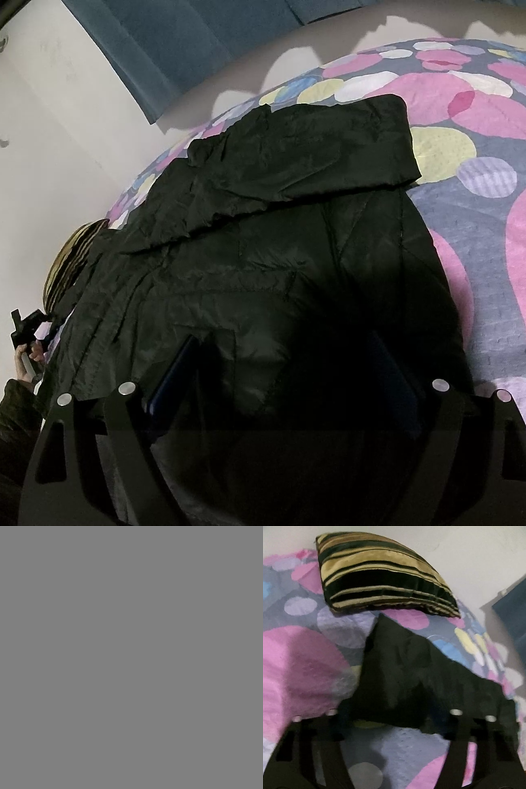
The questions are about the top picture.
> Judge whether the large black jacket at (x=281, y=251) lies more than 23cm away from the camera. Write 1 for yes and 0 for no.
0
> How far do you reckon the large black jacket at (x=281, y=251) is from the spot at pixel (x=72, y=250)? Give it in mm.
846mm
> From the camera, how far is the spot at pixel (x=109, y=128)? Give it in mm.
916mm
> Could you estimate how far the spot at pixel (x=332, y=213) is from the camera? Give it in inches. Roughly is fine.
7in
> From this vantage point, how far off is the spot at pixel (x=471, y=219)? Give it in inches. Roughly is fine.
4in
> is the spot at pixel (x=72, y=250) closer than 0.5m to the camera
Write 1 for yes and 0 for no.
0
